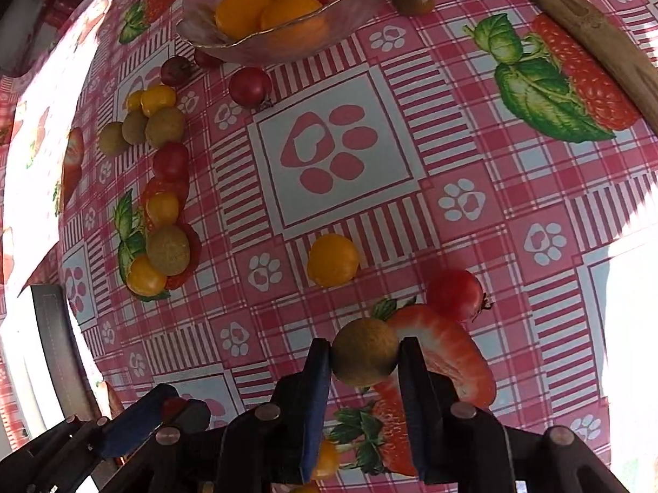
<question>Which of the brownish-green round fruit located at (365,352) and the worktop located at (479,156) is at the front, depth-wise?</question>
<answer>the brownish-green round fruit</answer>
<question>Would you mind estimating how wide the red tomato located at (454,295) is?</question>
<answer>2.4 cm</answer>
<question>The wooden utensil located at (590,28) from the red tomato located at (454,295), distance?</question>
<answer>15.7 cm</answer>
